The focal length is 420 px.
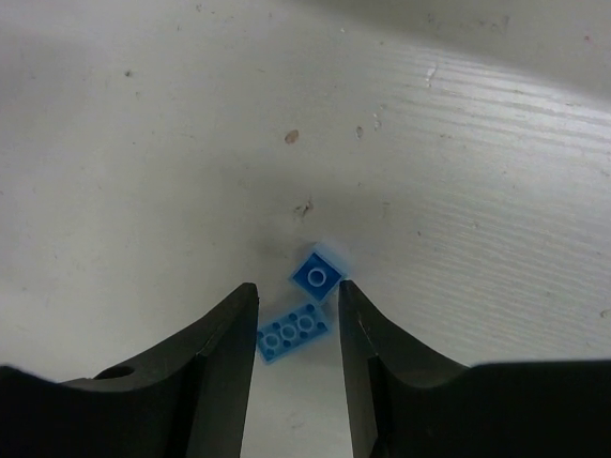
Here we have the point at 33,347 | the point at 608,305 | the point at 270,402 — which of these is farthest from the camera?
the point at 33,347

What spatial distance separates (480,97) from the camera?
5.49 inches

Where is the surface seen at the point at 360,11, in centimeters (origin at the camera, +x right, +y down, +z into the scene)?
(1.9, -7.4, 14.4)

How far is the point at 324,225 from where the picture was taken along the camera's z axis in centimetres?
15.7

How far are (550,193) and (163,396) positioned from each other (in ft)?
0.441

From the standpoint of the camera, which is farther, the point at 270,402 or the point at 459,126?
the point at 270,402

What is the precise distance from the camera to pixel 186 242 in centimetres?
17.1

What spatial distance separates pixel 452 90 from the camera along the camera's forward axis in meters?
0.141

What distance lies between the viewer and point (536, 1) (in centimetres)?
13.2

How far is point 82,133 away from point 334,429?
159 millimetres

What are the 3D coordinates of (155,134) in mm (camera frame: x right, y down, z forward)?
(-59, -37, 167)

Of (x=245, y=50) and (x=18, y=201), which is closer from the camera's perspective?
(x=245, y=50)

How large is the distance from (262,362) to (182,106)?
0.346 ft

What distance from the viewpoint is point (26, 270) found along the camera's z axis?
0.191m

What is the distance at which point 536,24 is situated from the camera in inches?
5.23

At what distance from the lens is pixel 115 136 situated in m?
0.171

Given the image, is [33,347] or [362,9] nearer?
[362,9]

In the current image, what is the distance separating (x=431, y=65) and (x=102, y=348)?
0.582 ft

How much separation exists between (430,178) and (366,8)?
0.062m

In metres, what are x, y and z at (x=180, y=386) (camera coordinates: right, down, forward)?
(-0.020, 0.025, 0.066)

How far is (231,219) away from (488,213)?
0.308ft

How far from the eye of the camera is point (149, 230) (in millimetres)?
174

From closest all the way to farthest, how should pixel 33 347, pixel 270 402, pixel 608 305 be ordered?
pixel 608 305 → pixel 270 402 → pixel 33 347
